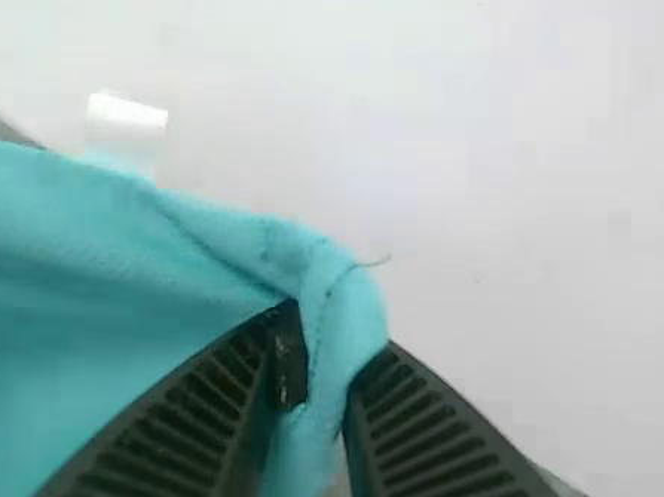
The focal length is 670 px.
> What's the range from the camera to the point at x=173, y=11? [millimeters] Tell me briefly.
The point at x=173, y=11 has a depth from the camera of 482 mm.
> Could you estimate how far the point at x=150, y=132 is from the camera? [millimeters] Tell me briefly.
Along the camera's viewing axis, the point at x=150, y=132 is 545 mm out.
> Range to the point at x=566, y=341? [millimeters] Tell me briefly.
The point at x=566, y=341 appears at a camera distance of 539 mm.
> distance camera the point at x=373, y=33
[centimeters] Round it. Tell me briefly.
From where the picture was taken, the point at x=373, y=33 is about 45 cm away.
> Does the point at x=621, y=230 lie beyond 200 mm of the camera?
yes
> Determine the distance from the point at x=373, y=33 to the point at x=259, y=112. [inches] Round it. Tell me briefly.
The point at x=373, y=33 and the point at x=259, y=112 are 4 in apart.
